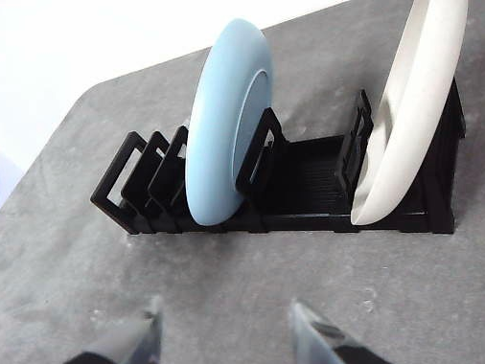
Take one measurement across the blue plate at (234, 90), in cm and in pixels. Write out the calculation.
True size: about 17.9 cm
Opposite edges: (197, 221), (254, 26)
Apparent size = sqrt((254 - 197)^2 + (221 - 26)^2) = 203 px
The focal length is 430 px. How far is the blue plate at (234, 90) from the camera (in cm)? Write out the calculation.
Distance = focal length * true size / apparent size = 430 * 17.9 / 203 = 37.9 cm
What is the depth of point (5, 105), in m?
1.168
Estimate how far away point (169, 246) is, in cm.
53.3
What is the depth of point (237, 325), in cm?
41.4
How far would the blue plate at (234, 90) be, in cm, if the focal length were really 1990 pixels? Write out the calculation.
Distance = focal length * true size / apparent size = 1990 * 17.9 / 203 = 175.5 cm
